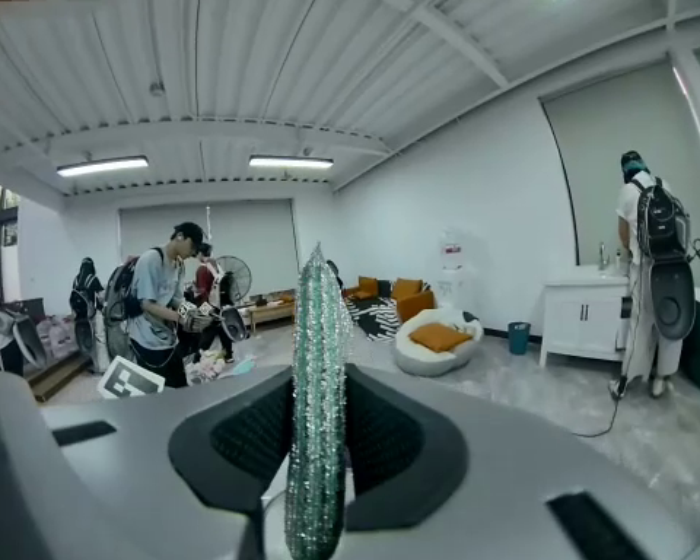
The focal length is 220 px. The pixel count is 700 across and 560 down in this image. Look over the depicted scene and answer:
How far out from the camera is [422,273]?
328.0 centimetres

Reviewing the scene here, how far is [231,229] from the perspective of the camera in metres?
3.900

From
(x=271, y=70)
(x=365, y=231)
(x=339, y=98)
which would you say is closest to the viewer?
(x=271, y=70)

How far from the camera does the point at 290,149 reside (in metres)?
2.934

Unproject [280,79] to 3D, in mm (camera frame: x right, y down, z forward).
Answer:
(-608, -1863, 1500)

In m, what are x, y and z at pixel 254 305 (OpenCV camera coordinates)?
(-1.856, 0.524, 4.051)

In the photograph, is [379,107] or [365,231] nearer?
[379,107]

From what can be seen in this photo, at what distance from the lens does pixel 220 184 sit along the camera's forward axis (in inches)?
140.62

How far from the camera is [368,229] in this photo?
4.109 meters

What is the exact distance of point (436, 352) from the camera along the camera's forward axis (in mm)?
1913

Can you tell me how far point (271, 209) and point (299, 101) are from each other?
266.7 centimetres

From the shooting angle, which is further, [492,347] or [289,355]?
[289,355]

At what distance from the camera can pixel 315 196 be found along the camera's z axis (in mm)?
4555

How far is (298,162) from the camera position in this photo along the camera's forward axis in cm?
267.1

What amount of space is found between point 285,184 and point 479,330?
4.220 meters

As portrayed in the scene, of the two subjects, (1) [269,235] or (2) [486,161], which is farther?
(1) [269,235]

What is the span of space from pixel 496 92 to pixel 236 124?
9.636ft

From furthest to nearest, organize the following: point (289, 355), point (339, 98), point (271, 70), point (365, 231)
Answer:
point (365, 231) > point (289, 355) > point (339, 98) > point (271, 70)

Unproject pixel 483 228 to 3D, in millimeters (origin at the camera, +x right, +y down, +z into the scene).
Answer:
(1600, -586, 2394)

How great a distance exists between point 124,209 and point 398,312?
5.086m

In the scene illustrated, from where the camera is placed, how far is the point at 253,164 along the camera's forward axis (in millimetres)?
2390

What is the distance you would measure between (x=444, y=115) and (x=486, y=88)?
0.628 m

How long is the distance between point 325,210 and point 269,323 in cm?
269.5
